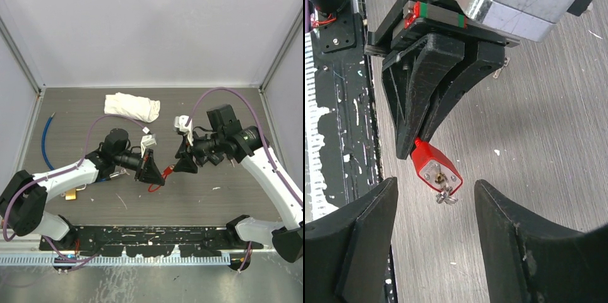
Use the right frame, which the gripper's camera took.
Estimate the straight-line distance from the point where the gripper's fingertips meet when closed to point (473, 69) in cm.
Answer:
7.5

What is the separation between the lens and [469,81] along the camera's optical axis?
0.172 metres

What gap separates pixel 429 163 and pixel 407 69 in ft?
0.251

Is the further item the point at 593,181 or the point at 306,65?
the point at 306,65

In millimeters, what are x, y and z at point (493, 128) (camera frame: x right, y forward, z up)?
(58, 402, 38)

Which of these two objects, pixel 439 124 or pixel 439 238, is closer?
pixel 439 124

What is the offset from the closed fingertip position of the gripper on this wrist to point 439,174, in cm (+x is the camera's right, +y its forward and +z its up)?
(0.1, 1.7, 0.4)

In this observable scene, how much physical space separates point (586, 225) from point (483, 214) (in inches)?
12.44

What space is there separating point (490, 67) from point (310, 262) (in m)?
0.143

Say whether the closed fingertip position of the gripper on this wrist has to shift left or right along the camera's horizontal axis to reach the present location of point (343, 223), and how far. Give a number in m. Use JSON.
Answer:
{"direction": "left", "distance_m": 0.024}

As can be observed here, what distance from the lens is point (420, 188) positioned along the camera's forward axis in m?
0.400

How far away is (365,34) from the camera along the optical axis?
18.29 inches

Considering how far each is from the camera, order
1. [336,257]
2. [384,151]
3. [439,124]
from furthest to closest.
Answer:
[384,151], [439,124], [336,257]

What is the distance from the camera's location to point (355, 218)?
3.25 inches

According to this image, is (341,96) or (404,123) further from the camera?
(341,96)

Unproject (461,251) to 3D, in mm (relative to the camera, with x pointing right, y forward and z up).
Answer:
(7, 380, -154)

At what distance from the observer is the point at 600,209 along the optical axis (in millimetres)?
369

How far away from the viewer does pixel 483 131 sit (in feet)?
1.321

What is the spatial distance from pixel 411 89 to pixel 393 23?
0.141 ft

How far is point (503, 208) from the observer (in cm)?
9.7

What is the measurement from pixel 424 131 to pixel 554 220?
10.58 inches

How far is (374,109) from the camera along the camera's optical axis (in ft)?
1.447

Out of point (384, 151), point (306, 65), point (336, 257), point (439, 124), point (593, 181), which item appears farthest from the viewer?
point (306, 65)

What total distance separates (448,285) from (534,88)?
1.104 ft

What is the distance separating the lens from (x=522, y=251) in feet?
0.212

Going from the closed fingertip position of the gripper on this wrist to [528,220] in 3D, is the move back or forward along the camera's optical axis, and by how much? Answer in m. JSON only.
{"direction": "back", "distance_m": 0.063}

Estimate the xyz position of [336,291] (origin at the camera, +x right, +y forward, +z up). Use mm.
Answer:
(-33, 65, -39)
